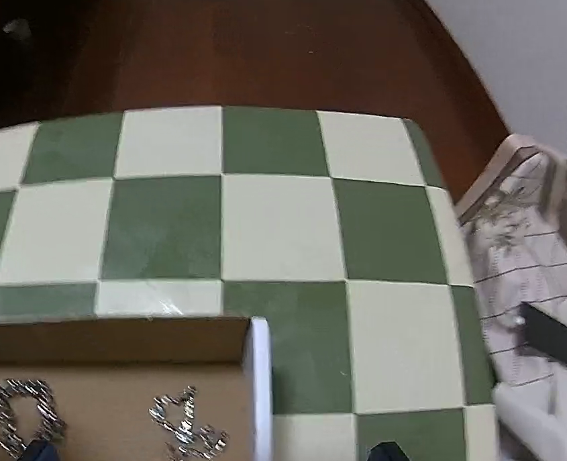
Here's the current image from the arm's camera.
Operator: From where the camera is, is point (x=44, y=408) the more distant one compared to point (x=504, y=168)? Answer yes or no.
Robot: No.
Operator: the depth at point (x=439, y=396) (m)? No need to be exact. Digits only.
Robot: 0.22
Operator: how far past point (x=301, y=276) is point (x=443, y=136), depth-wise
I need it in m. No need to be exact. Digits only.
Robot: 0.76
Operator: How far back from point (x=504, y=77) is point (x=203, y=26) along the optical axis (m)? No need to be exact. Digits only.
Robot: 0.18
